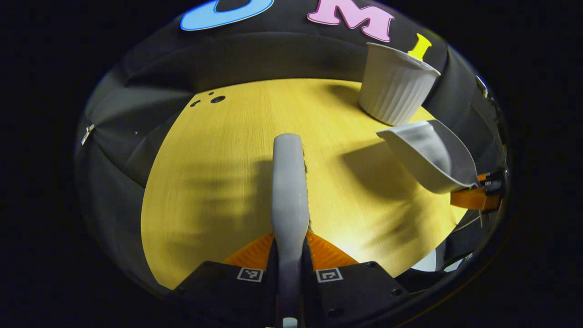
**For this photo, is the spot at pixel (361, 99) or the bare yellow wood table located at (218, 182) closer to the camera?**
The bare yellow wood table located at (218, 182).

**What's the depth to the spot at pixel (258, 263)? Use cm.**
~8.1 cm.

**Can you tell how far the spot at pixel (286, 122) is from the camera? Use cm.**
~32.3 cm.

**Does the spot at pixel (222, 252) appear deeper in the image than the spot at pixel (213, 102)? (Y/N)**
N.

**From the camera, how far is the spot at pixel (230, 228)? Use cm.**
~18.0 cm.

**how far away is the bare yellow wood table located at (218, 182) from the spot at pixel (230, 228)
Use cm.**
~9.2 cm.

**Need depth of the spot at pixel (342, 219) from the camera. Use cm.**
~19.4 cm.

